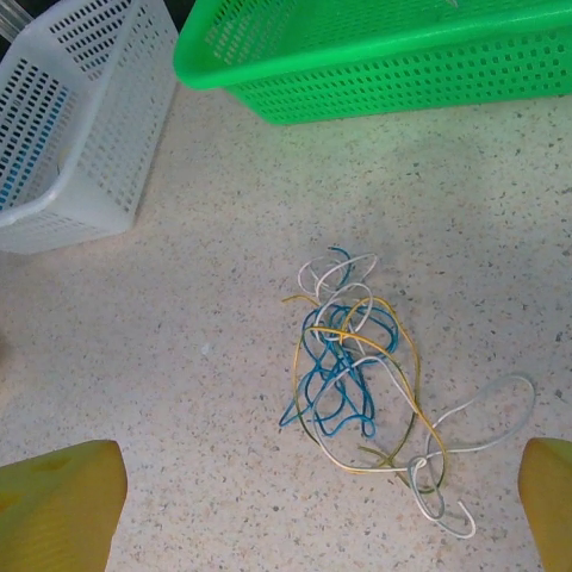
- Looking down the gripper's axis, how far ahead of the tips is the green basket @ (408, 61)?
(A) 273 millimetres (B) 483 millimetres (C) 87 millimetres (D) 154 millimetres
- (A)
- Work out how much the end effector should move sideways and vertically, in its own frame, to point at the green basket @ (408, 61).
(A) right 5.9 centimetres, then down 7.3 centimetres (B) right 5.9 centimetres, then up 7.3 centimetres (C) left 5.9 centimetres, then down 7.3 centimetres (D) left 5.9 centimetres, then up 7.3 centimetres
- (B)
